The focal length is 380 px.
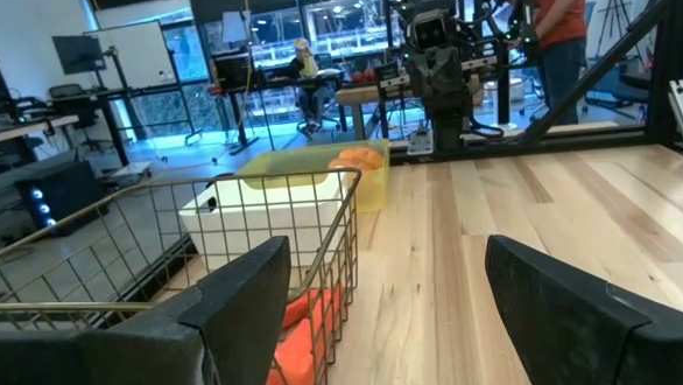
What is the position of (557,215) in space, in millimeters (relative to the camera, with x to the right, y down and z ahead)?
(275, 29, 469)

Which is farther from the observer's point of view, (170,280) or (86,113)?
(86,113)

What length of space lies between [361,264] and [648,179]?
43.5 cm

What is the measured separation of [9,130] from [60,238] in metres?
1.02

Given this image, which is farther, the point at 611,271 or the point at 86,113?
the point at 86,113

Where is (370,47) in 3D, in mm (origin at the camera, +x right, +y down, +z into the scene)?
(299, -1507, 3892)

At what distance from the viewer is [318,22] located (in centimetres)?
388.7

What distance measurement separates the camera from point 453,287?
1.228ft

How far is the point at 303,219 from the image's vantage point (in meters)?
0.42

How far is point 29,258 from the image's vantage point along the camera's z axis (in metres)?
2.89

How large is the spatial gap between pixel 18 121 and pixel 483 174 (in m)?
3.66

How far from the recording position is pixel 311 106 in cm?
395.2

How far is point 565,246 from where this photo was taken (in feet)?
1.33

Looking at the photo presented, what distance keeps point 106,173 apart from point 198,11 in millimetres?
2008

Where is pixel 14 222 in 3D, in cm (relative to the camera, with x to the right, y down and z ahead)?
(-277.5, 25.2, 326.3)

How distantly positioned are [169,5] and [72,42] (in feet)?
4.67

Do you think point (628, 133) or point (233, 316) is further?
point (628, 133)

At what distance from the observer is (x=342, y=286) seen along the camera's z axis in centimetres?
36.6

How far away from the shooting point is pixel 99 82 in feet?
11.72

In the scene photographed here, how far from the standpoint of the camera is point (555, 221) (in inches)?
18.02

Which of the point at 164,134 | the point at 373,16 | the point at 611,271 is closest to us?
the point at 611,271

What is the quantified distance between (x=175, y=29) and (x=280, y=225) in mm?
4537

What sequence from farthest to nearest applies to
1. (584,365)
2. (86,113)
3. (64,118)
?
(86,113)
(64,118)
(584,365)
